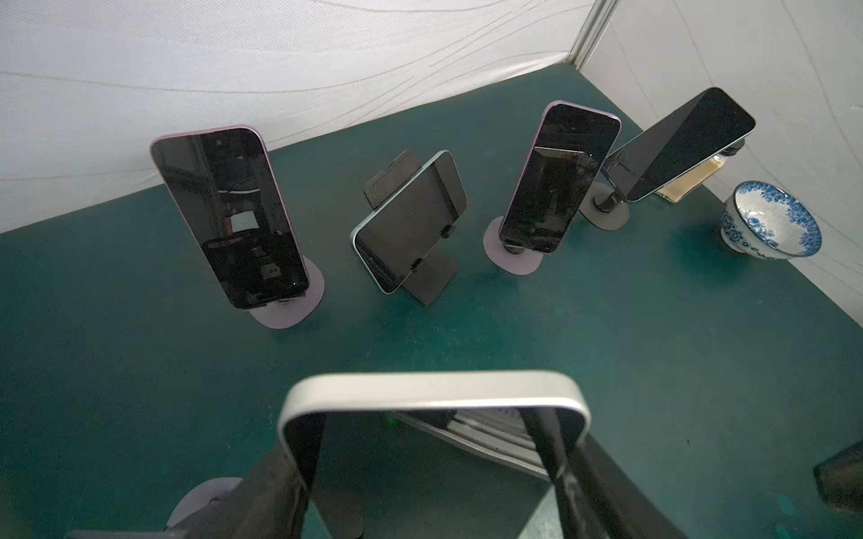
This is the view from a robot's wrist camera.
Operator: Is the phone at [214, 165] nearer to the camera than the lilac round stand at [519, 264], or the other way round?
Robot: the phone
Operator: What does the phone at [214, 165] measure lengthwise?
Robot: 14.4 cm
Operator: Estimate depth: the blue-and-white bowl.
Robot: 45.8 cm
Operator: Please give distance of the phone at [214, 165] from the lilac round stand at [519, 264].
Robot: 33.9 cm
